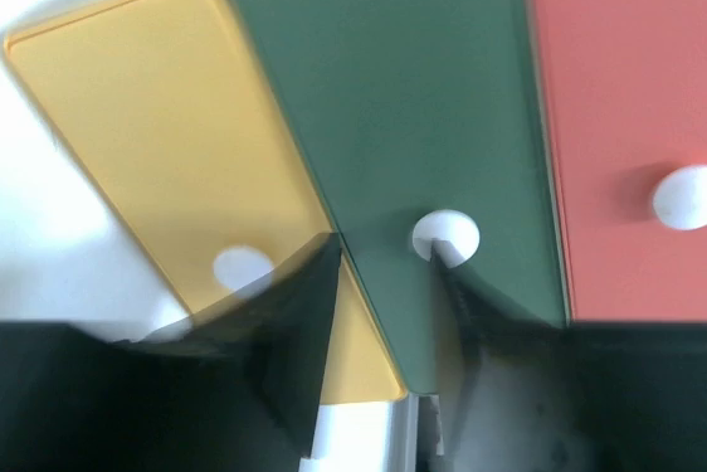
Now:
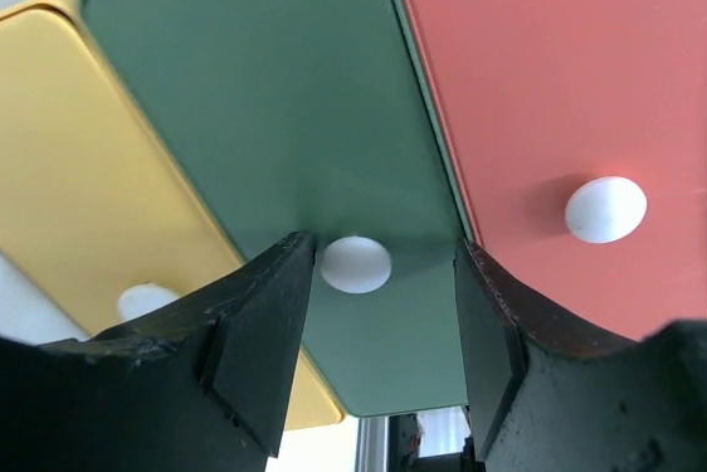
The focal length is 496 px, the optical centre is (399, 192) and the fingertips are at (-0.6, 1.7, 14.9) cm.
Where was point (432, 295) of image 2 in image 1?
[510, 272]
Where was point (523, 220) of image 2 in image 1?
[611, 204]
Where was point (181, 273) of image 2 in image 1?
[276, 237]
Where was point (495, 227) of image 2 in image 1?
[582, 209]
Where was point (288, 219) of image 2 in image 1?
[386, 192]
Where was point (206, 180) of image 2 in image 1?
[315, 151]
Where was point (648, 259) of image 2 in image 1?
out of view
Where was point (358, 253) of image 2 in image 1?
[449, 225]
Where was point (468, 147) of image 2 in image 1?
[567, 132]
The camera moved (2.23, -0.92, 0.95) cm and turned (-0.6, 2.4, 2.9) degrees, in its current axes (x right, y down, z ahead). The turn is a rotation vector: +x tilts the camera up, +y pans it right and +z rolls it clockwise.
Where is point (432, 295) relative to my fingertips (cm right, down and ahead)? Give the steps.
In image 1: (510, 272)
Lens distortion: small
Corrected for the turn = (510, 272) rotated by (0.6, -2.4, -2.9) degrees = (492, 261)
Shift in x = 492 - 432 = 60 px
Pixels from centre = 492 - 399 = 93 px
Depth = (focal length * move right - pixels from centre * move ahead) / shift = (496 * 2.23 - 93 * 0.95) / 60 = (1106.08 - 88.35) / 60 = 1017.73 / 60 = 17.0 cm
Right of the camera = (x - centre x) * depth / focal length = (432 - 399) * 17.0 / 496 = 1.1 cm
Down from the camera = (y - centre y) * depth / focal length = (295 - 192) * 17.0 / 496 = 3.5 cm
From the fingertips = (right, down, depth) - fingertips = (1.1, 3.5, 17.0) - (-0.6, 1.7, 14.9) = (1.7, 1.8, 2.1) cm
Between the fingers? no
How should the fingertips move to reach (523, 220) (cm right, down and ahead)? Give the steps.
In image 1: (611, 204)
Lens distortion: small
Corrected for the turn = (611, 204) rotated by (0.6, -2.4, -2.9) degrees = (587, 189)
Shift in x = 587 - 523 = 64 px
Pixels from centre = 587 - 399 = 188 px
Depth = (focal length * move right - pixels from centre * move ahead) / shift = (496 * 2.23 - 188 * 0.95) / 64 = (1106.08 - 178.6) / 64 = 927.48 / 64 = 14.5 cm
Right of the camera = (x - centre x) * depth / focal length = (523 - 399) * 14.5 / 496 = 3.6 cm
Down from the camera = (y - centre y) * depth / focal length = (220 - 192) * 14.5 / 496 = 0.8 cm
From the fingertips = (right, down, depth) - fingertips = (3.6, 0.8, 14.5) - (-0.6, 1.7, 14.9) = (4.2, -0.9, -0.4) cm
Between the fingers? maybe
